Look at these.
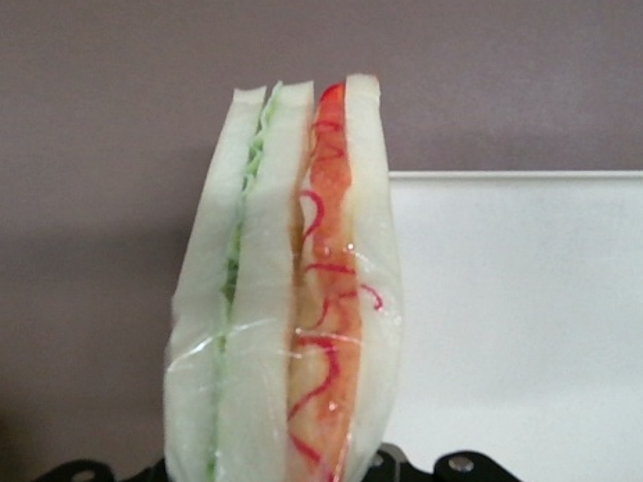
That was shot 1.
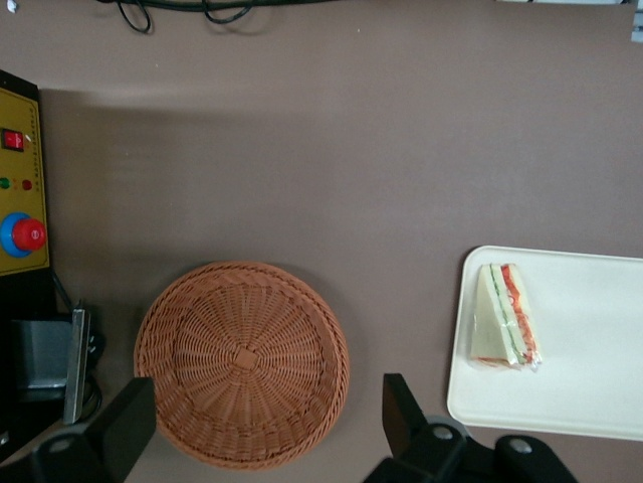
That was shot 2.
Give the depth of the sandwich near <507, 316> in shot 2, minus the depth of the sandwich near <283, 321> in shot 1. 38.7 centimeters
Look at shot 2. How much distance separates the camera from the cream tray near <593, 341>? About 56.0 centimeters
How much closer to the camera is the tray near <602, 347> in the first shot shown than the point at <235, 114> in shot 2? 25.3 centimeters
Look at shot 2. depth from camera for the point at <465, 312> About 56.4 centimeters
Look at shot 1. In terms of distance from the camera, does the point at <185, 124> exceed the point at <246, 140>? Yes
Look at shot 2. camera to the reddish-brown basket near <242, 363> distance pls About 57.0 centimeters
